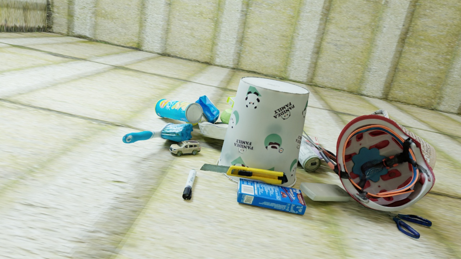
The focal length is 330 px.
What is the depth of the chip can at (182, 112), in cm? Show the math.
Edge pixels: (155, 105), (202, 115)
True span across the line of sight ≈ 16.9 cm
Span in pixels = sqrt((202 - 155)^2 + (115 - 105)^2) = 48 px
Distance = focal length * true span / span in pixels = 330 * 16.9 / 48 = 116.2 cm
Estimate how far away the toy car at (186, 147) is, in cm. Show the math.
Edge pixels: (169, 149), (200, 147)
True span across the line of sight ≈ 9.1 cm
Span in pixels = sqrt((200 - 169)^2 + (149 - 147)^2) = 31 px
Distance = focal length * true span / span in pixels = 330 * 9.1 / 31 = 96.9 cm
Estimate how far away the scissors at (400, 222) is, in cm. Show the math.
Edge pixels: (377, 210), (431, 225)
True span across the line of sight ≈ 13.8 cm
Span in pixels = sqrt((431 - 377)^2 + (225 - 210)^2) = 56 px
Distance = focal length * true span / span in pixels = 330 * 13.8 / 56 = 81.3 cm
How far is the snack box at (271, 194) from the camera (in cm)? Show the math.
Edge pixels: (237, 189), (305, 203)
True span across the line of sight ≈ 16.4 cm
Span in pixels = sqrt((305 - 237)^2 + (203 - 189)^2) = 69 px
Distance = focal length * true span / span in pixels = 330 * 16.4 / 69 = 78.4 cm
